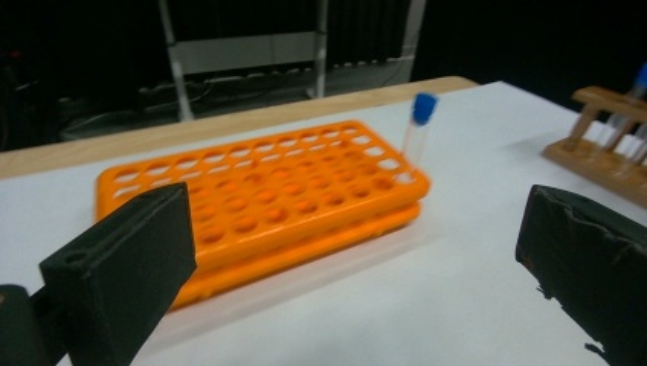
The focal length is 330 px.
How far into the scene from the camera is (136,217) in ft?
0.222

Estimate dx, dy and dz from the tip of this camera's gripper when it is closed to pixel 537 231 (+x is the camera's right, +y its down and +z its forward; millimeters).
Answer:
(42, 4, -35)

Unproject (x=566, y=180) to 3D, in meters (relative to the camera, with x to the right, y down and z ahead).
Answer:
(0.273, -0.003, 0.369)

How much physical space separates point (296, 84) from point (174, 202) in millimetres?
2202

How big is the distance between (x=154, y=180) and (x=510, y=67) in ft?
4.156

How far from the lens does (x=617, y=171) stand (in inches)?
14.25

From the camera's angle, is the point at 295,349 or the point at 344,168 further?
the point at 344,168

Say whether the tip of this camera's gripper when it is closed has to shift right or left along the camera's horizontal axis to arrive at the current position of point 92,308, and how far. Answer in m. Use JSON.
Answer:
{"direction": "left", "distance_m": 0.048}

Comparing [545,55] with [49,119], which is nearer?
[545,55]

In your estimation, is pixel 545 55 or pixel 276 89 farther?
pixel 276 89

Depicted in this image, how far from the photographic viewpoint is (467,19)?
126.8 centimetres

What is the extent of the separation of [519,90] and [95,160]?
65.7 centimetres

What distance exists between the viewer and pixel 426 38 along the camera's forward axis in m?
1.470

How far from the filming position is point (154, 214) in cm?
7.0

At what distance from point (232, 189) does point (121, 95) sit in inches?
61.19

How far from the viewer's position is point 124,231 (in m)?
0.063

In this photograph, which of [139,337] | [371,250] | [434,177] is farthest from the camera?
[434,177]

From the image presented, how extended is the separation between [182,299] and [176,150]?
0.685ft

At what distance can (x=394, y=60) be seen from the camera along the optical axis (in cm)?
265.4

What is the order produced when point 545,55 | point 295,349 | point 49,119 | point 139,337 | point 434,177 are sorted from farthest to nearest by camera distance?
point 49,119
point 545,55
point 434,177
point 295,349
point 139,337

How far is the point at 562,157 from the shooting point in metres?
0.388

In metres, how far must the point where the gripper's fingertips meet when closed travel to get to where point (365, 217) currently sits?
0.143

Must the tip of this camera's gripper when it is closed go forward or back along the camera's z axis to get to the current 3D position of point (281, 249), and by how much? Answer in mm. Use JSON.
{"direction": "forward", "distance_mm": 124}

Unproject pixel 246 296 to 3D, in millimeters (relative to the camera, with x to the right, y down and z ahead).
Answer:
(-55, 80, 234)

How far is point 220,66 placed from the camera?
1.654 metres

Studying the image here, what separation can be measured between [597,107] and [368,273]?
0.311 meters

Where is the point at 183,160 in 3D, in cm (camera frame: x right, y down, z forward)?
(-12.0, -1.9, 28.3)
